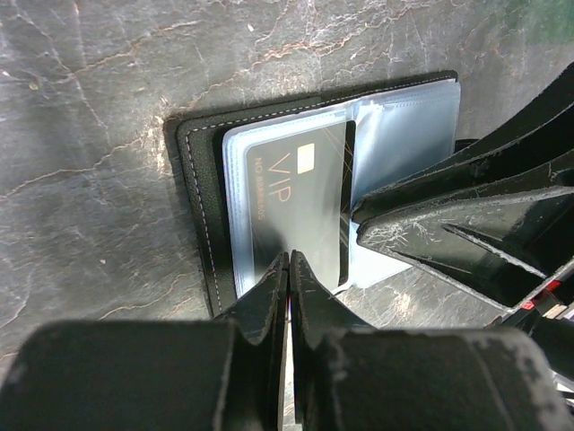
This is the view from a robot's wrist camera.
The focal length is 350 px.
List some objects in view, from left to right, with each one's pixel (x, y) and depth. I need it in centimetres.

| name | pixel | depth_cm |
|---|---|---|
| black leather card holder | [199, 140] | 11.6 |
| black VIP card | [300, 185] | 14.2 |

